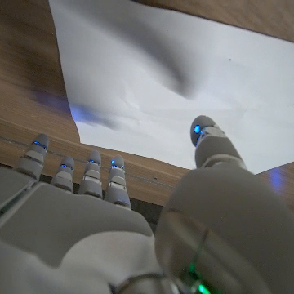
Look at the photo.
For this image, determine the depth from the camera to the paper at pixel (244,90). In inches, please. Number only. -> 6.1
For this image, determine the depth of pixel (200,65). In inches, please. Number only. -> 5.4
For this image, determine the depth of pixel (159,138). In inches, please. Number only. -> 9.4
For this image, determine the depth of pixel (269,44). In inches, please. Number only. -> 4.7
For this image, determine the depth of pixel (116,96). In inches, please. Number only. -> 6.9
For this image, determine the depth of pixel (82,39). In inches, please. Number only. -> 5.0
